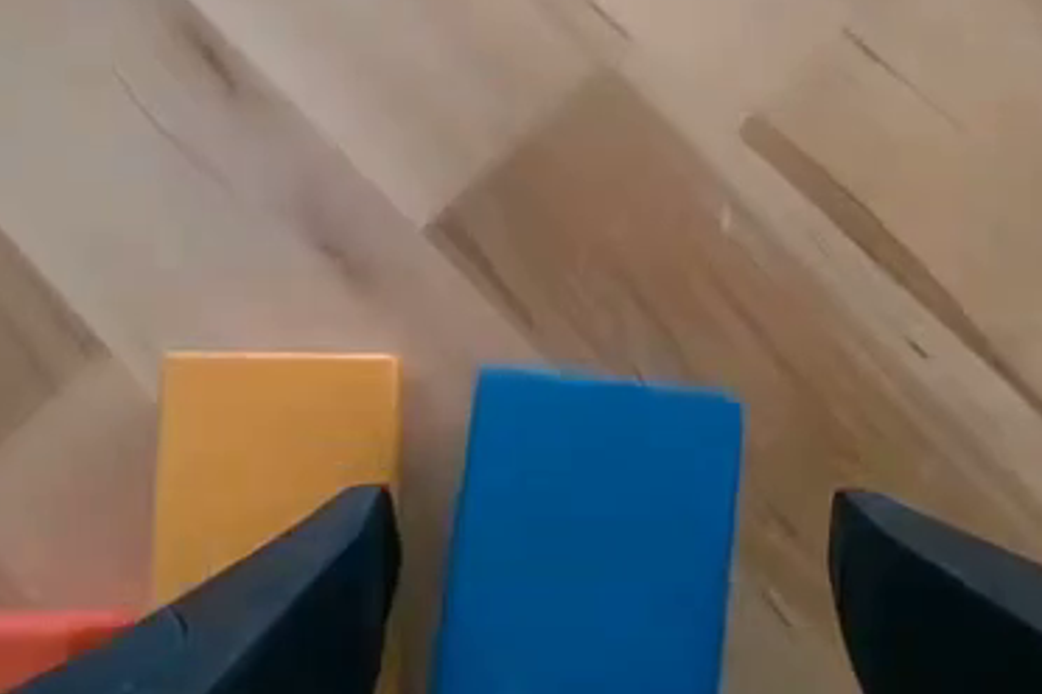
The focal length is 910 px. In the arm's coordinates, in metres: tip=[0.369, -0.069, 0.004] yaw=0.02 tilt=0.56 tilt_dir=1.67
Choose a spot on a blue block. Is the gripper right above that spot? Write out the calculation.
Blue block: pixel (575, 608)
Spot straight below the gripper: (620, 524)
Error right in the image ≈ -0.005 m
Error up in the image ≈ -0.009 m
Image right, in the arm's axes = (cos(yaw), sin(yaw)) = (cos(0.02), sin(0.02)) = (1.000, 0.020)
Image up, in the arm's axes = (-sin(yaw), cos(yaw)) = (-0.020, 1.000)
Move = error right × image right + error up × image up = -0.005 × (1.000, 0.020) + (-0.009) × (-0.020, 1.000) = (-0.005, -0.009) m
New position = tip + move = (0.369, -0.069) + (-0.005, -0.009) = (0.364, -0.078) m
Length of the move = √((-0.005)² + (-0.009)²) = 0.010 m
Lined up (within 0.02 m)? 0.010 < 0.02, so yes
